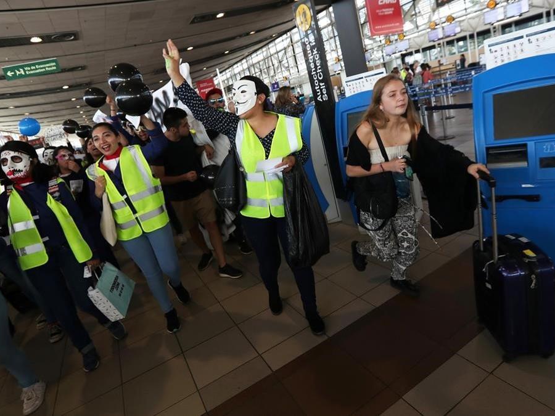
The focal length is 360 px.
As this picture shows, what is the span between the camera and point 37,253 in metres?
2.35

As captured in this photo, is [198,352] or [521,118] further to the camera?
[198,352]

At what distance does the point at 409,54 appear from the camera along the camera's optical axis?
24.7 meters

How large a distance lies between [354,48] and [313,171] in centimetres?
278

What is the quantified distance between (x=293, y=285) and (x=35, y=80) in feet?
53.6

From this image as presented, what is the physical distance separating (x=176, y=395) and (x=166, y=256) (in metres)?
0.98

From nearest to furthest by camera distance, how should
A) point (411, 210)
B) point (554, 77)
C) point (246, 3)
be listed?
point (554, 77)
point (411, 210)
point (246, 3)

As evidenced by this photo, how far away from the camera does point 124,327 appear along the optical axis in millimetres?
3144

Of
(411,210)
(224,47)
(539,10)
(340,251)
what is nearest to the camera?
(411,210)

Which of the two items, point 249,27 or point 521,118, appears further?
point 249,27

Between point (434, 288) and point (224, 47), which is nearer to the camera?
point (434, 288)

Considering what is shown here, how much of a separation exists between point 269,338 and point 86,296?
1462 mm

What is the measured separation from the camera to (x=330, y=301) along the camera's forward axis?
282 centimetres

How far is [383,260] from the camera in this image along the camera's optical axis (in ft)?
8.94

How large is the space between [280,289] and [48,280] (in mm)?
1774

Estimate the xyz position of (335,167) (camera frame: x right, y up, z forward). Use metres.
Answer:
(0.64, 0.45, 3.94)

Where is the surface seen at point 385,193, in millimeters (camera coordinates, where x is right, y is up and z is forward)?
(709, 93, 2355)

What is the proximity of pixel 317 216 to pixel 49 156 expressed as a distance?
2.96 meters

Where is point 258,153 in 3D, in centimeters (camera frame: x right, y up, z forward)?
(-11, 32, 210)

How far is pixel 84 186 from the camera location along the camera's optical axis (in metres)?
3.57

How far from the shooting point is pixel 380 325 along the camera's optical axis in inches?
95.4

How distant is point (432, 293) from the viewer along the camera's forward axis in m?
2.62

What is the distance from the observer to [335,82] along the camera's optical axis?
1271 centimetres
